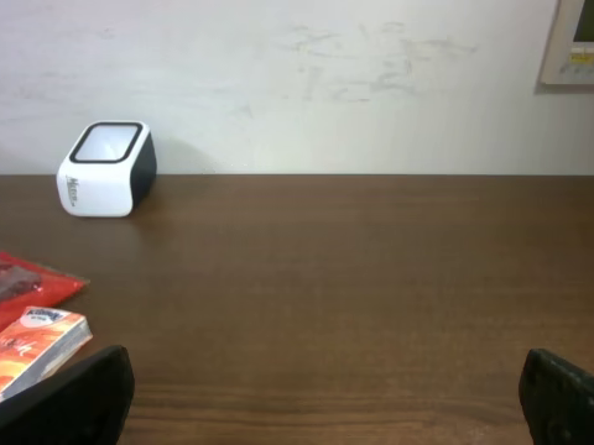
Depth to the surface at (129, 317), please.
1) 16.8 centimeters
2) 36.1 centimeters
2)
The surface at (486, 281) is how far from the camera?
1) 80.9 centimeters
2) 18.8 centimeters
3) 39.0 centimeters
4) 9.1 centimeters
3)
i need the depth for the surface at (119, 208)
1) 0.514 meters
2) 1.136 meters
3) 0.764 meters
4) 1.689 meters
1)
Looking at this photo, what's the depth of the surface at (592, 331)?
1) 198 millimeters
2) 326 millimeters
2)
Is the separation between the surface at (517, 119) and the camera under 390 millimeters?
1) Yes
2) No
2)
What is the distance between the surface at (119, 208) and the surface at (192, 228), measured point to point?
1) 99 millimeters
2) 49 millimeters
1)
